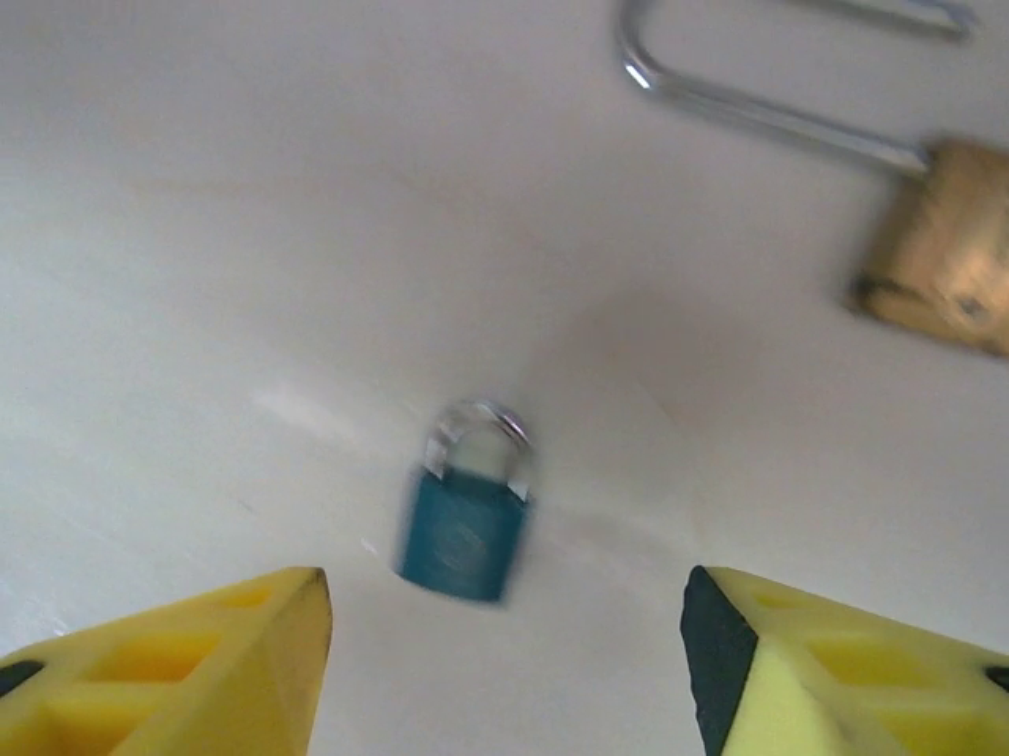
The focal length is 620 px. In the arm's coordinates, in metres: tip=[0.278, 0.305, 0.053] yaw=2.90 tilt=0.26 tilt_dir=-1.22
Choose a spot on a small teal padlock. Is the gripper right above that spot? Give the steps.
Small teal padlock: pixel (467, 515)
Where the gripper would land: (536, 492)
Offset right in the picture ≈ -0.014 m
Offset up in the picture ≈ -0.003 m
Picture right, in the arm's axes = (cos(yaw), sin(yaw)) = (cos(2.90), sin(2.90)) = (-0.971, 0.239)
Picture up, in the arm's axes = (-sin(yaw), cos(yaw)) = (-0.239, -0.971)
Move = offset right * picture right + offset up * picture up = -0.014 * (-0.971, 0.239) + (-0.003) * (-0.239, -0.971) = (0.014, 0.000) m
New position = tip + move = (0.278, 0.305) + (0.014, 0.000) = (0.292, 0.305) m
Length of the move = sqrt(0.014^2 + 0.000^2) = 0.014 m
Lined up (within 0.02 m)? 0.014 < 0.02, so yes
